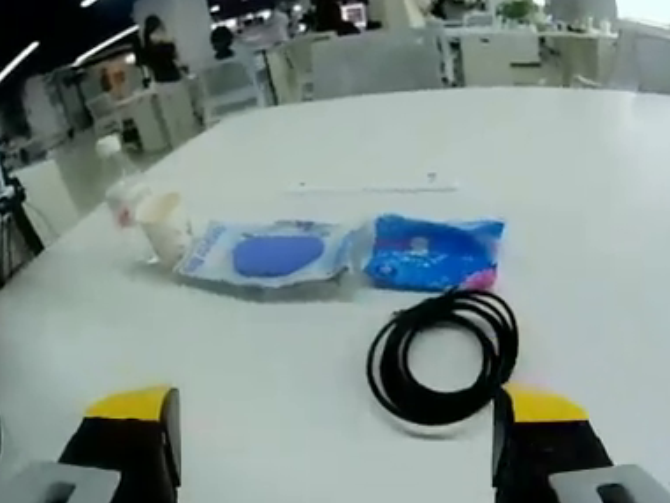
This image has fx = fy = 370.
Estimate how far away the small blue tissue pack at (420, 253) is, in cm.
35.5
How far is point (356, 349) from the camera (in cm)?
28.3
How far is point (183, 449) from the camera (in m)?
0.22
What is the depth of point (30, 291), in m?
0.47
